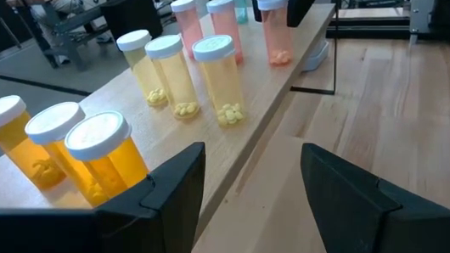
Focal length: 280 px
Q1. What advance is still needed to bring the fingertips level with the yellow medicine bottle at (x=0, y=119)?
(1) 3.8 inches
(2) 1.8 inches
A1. 2

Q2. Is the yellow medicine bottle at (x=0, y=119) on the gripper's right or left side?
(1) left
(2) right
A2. 1

